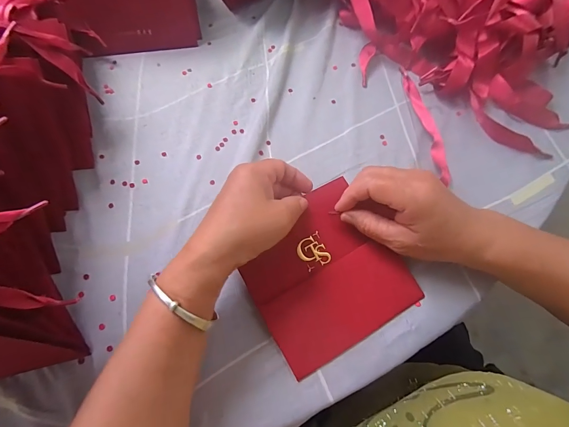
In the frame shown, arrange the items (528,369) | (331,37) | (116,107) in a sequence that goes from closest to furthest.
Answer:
(116,107) → (331,37) → (528,369)

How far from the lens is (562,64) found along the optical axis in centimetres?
39.2

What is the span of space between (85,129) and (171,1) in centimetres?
18.9

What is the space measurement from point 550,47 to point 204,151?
42.1cm

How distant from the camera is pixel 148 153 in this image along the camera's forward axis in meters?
0.344

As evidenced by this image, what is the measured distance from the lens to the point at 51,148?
291mm

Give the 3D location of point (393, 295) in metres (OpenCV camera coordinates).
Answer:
(0.101, 0.076, 0.289)

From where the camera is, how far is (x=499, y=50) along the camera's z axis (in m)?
0.341

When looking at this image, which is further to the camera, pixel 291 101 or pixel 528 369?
pixel 528 369

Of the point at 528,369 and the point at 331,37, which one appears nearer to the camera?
the point at 331,37

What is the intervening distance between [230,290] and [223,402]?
91 millimetres

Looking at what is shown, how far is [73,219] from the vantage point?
0.315 meters

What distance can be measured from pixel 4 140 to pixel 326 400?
0.339 m

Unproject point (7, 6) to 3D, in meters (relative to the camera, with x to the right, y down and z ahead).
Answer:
(-0.266, -0.198, 0.298)

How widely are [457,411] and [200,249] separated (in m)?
0.228

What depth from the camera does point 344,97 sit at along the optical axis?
0.371 metres

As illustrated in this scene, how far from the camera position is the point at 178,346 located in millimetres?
209

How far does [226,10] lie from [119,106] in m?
0.197

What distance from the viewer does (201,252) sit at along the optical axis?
0.703 feet

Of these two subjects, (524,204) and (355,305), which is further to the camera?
(524,204)

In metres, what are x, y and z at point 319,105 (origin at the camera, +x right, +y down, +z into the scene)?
(0.042, -0.127, 0.366)

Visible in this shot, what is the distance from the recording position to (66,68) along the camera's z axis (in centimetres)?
30.2

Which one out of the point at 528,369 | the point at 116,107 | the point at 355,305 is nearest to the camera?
the point at 355,305
